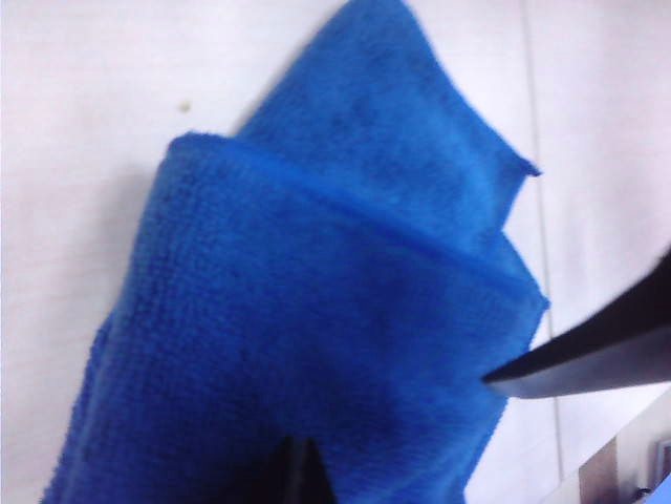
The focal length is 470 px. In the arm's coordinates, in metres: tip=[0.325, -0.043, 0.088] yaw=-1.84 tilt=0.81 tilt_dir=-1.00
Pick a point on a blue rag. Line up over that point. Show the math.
Blue rag: pixel (327, 286)
Where the gripper would land: (232, 406)
Offset right in the image: about 0.030 m
Offset up in the image: about 0.031 m
Image right, in the arm's axes = (cos(yaw), sin(yaw)) = (cos(-1.84), sin(-1.84)) = (-0.266, -0.964)
Image up, in the arm's axes = (-sin(yaw), cos(yaw)) = (0.964, -0.266)
Move = offset right * image right + offset up * image up = 0.030 * (-0.266, -0.964) + 0.031 * (0.964, -0.266) = (0.022, -0.037) m
Target = tip + move = (0.325, -0.043) + (0.022, -0.037) = (0.347, -0.080) m
Length of the move = sqrt(0.022^2 + (-0.037)^2) = 0.043 m
Lined up before moving (within 0.02 m)? 0.043 >= 0.02, so no
